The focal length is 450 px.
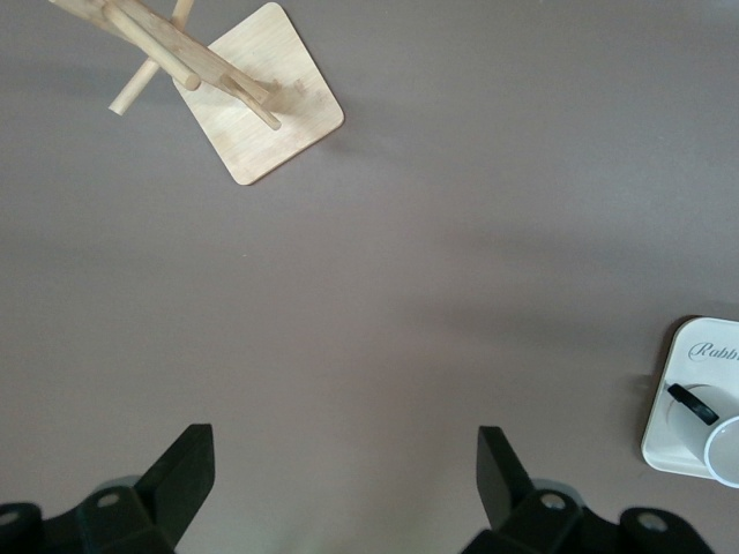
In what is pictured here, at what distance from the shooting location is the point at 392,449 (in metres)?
0.639

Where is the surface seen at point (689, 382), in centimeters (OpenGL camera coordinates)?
(41.9, -13.3, -58.6)

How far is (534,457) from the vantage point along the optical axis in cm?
62.7

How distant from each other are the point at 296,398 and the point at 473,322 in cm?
27.0

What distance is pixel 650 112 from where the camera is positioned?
52.7 cm

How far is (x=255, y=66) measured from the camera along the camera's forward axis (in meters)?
0.539

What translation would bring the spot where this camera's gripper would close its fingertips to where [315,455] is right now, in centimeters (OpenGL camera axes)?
(-7.3, -19.0, -48.5)

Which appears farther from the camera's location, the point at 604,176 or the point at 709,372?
the point at 709,372

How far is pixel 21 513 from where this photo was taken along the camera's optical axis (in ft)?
0.327

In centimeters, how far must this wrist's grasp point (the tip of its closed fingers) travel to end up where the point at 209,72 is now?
36.2

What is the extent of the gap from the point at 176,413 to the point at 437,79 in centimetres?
58.1

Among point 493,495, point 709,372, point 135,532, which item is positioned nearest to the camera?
point 135,532

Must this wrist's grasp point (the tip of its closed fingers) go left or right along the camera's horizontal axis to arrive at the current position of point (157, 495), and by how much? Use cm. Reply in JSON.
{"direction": "left", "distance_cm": 4.6}

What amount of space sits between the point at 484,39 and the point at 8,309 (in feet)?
2.425

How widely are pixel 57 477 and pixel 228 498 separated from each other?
0.271m

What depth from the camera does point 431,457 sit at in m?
0.638

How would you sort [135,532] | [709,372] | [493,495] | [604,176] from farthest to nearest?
[709,372] > [604,176] > [493,495] > [135,532]

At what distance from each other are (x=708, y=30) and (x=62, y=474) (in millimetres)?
1056

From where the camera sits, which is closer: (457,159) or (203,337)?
(457,159)

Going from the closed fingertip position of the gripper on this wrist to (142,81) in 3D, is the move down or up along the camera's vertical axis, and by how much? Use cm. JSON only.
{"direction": "up", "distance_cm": 21.8}

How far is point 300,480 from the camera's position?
0.660 metres

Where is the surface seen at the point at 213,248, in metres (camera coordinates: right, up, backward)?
(-0.214, 0.044, -0.598)

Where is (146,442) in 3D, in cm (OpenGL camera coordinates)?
(-34.0, -24.1, -66.5)

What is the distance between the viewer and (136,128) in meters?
0.573

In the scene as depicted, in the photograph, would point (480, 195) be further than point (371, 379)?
No

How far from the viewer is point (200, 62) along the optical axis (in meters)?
0.370

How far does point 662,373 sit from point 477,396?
24.4 cm
